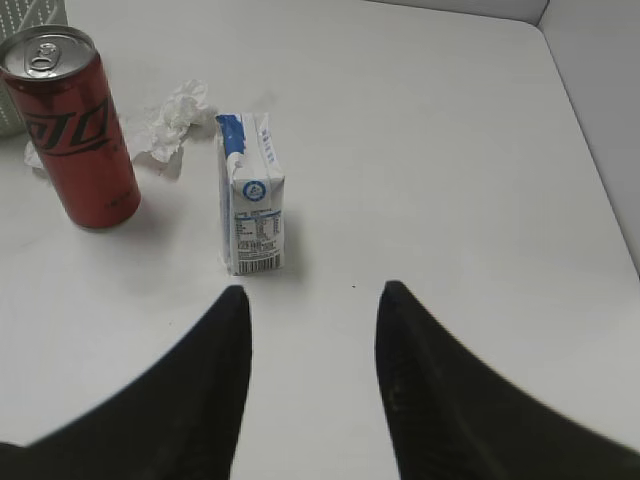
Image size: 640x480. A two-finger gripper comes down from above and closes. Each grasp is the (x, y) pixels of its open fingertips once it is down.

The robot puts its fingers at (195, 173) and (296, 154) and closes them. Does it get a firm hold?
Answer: Yes

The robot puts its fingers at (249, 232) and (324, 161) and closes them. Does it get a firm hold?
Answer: No

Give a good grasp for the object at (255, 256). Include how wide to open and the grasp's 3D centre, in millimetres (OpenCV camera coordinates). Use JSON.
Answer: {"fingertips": [[208, 182], [289, 171]], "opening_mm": 55, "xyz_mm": [-49, -30, 331]}

